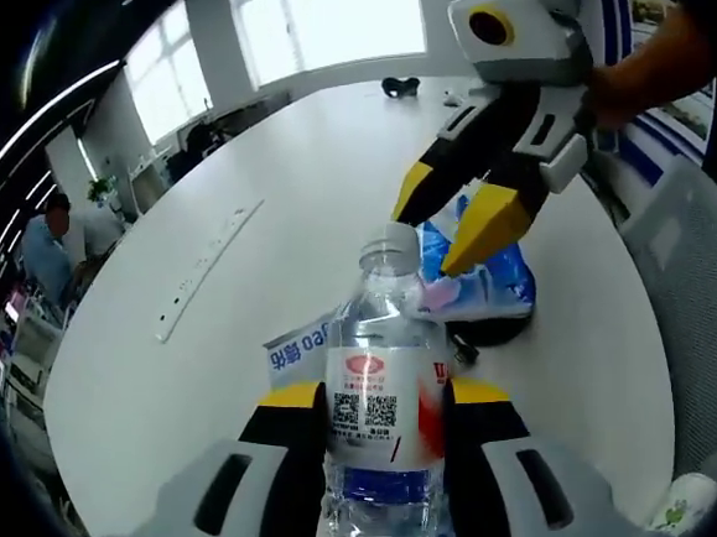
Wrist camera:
How far off is the round white table at (263, 213) from whoever took this picture?
Approximately 15.9 inches.
For my depth test, please say which of the flat blue-printed plastic bag at (294, 344) and the long white strip at (207, 270) is the farther object.
The long white strip.
I wonder if the point at (266, 57) is further away from the camera than the point at (173, 309).
Yes.
which of the point at (273, 172) and the point at (176, 335) does the camera see from farther away
The point at (273, 172).
Let me know the depth of the point at (196, 256).
Approximately 14.6 inches.
What is the distance between the camera and the point at (266, 293)?
Approximately 10.9 inches.
Please report the distance between the lens and the point at (467, 281).
Approximately 6.6 inches.
need distance the flat blue-printed plastic bag at (294, 344) to the long white strip at (207, 270)
Approximately 8.7 inches.
